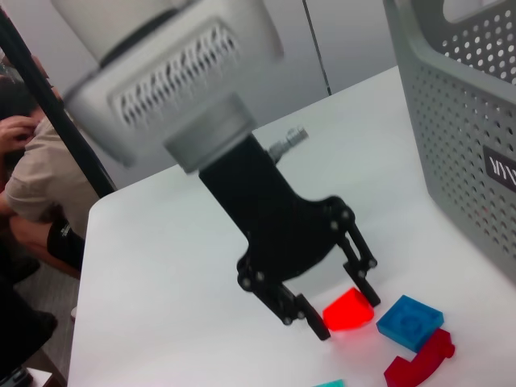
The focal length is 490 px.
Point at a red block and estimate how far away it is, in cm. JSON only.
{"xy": [350, 312], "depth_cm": 35.1}
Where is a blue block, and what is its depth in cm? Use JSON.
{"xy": [411, 322], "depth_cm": 33.6}
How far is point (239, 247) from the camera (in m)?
0.491
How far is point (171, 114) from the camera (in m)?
0.225
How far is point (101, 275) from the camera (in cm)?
53.7
